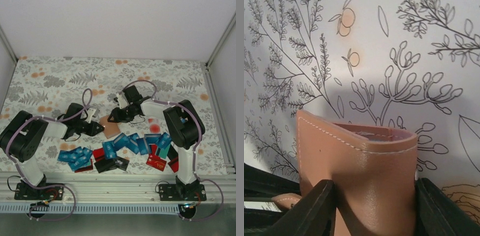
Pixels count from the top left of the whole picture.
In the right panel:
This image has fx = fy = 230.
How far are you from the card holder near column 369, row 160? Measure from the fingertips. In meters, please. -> 0.028 meters
